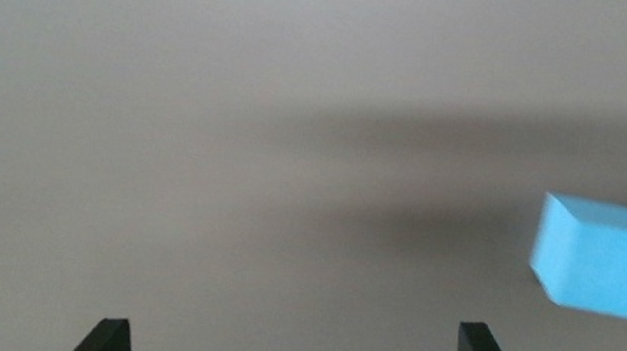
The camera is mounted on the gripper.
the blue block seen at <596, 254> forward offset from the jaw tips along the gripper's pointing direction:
21.0 cm
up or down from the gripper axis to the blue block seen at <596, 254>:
down
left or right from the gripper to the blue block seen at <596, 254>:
right
